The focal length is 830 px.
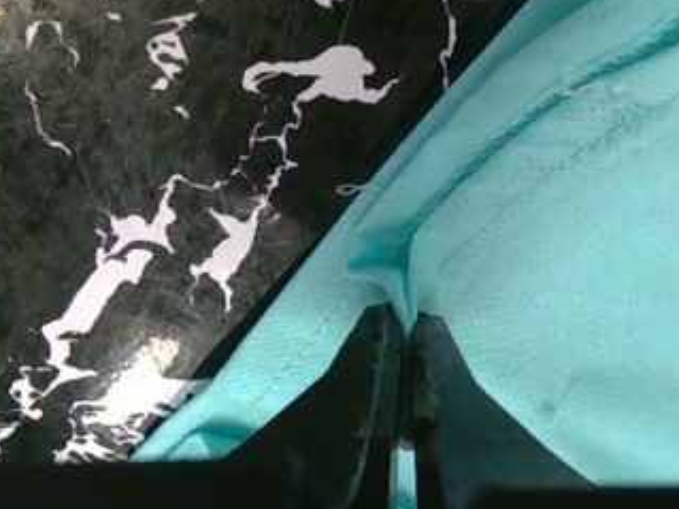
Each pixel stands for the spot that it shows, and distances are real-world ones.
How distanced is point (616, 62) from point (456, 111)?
0.026 metres

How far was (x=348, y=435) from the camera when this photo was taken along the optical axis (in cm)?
9.2

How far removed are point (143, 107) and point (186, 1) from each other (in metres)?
0.019

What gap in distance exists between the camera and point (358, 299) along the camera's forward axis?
153mm

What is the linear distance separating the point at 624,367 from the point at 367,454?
0.093 m

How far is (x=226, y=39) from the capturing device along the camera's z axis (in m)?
0.129

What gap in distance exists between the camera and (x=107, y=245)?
0.495ft

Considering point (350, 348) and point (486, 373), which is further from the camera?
point (486, 373)

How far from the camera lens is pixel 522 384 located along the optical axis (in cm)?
16.3

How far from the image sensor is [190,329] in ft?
0.532

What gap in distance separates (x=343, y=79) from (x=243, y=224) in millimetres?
33

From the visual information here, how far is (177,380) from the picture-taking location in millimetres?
170

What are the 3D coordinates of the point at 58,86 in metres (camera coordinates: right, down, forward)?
(-0.044, -0.026, 0.133)

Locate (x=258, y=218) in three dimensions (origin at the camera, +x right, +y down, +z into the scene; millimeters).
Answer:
(-14, -6, 148)

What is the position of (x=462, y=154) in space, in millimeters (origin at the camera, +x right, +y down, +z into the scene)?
(20, -16, 134)

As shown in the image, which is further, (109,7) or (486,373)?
(486,373)

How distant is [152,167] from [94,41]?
0.074ft

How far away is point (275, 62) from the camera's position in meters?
0.131

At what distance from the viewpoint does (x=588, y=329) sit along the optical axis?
0.155 meters

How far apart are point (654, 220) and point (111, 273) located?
9.7 centimetres
